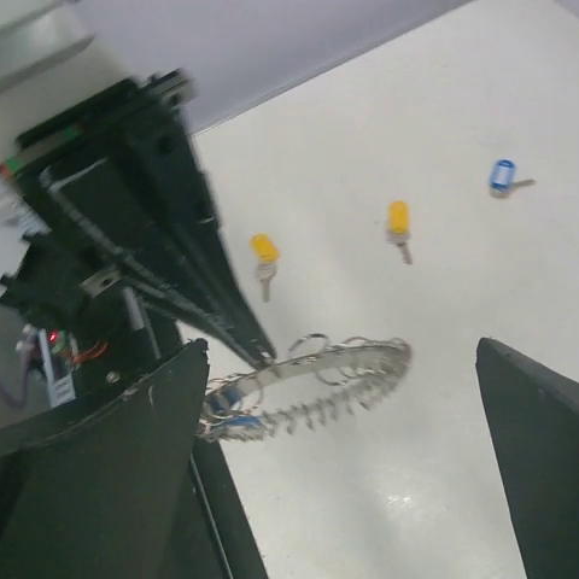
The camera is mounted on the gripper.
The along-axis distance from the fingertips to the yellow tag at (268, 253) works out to 32.6 cm.
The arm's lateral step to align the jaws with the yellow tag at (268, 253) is 9.5 cm to the left.
